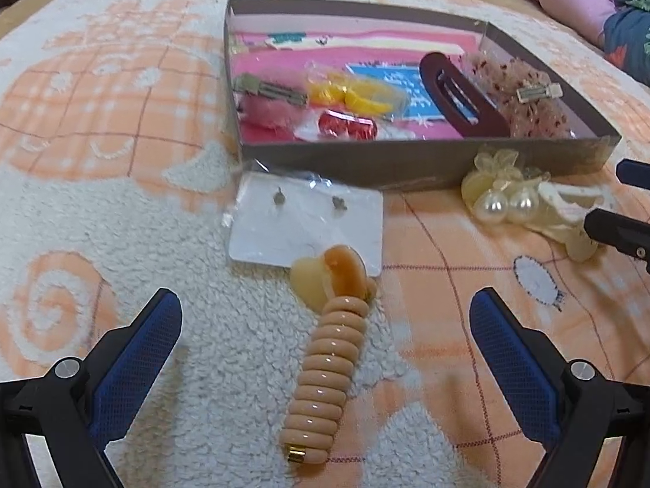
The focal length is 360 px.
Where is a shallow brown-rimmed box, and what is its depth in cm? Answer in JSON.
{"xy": [433, 164], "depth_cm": 18.3}
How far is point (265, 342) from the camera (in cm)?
12.5
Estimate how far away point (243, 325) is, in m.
0.129
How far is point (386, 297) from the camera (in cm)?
14.6
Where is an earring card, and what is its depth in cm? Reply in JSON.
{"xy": [269, 233], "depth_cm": 14.7}
